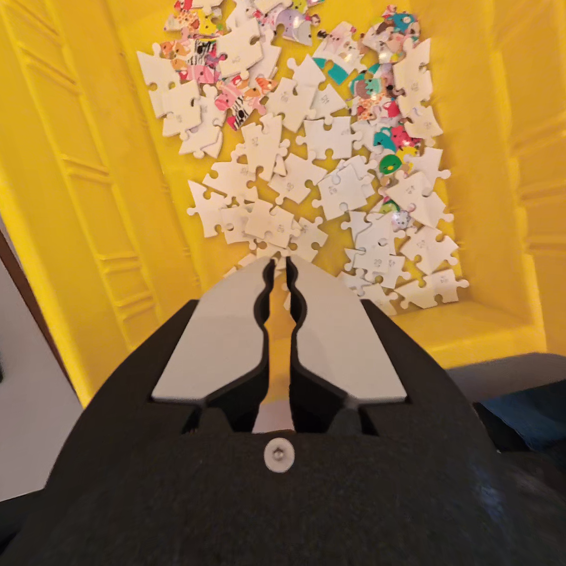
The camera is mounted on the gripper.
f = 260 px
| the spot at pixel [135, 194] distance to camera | 15 cm. |
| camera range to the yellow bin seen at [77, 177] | 12 cm. |
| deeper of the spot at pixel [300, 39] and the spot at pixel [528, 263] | The spot at pixel [300, 39]. |
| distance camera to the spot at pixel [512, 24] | 10 cm. |
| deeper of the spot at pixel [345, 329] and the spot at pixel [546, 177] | The spot at pixel [546, 177]. |
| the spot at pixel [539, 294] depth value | 12 cm. |
